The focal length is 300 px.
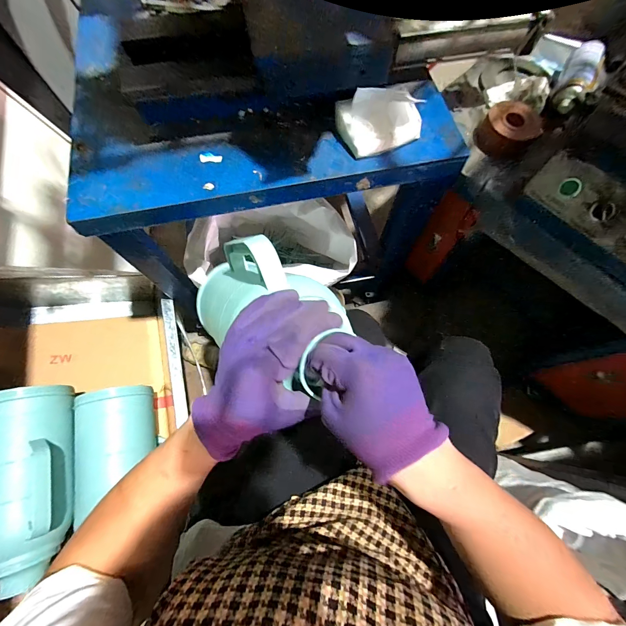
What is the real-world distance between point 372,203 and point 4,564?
4.698ft

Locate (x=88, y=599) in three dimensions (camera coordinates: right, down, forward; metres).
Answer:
(-0.182, 0.231, 0.241)

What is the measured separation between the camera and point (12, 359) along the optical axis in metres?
0.81

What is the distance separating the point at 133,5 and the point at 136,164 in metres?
0.38

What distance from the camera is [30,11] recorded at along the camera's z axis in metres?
0.85

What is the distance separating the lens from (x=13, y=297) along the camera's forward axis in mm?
793

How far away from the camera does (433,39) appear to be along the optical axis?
491 mm

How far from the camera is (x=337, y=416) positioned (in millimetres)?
225

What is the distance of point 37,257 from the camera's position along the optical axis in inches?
28.96

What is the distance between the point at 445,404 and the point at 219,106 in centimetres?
60.9

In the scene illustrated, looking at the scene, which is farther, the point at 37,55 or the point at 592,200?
the point at 37,55

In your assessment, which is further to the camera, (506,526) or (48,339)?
(48,339)

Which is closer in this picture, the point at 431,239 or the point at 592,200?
the point at 592,200

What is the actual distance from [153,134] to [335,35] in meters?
0.32

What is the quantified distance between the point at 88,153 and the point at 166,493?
20.67 inches

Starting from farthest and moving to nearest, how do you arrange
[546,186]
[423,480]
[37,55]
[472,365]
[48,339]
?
[37,55], [48,339], [546,186], [472,365], [423,480]

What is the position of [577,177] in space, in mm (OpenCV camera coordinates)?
(420, -216, 473)

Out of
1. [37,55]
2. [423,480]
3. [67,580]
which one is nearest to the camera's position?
[423,480]

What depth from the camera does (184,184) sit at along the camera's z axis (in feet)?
1.55

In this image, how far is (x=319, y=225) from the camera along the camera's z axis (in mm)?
734

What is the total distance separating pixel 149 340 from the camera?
869mm

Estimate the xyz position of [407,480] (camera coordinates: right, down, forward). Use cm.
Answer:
(6.9, 12.3, 22.0)

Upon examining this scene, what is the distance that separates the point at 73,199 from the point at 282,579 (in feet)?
1.83
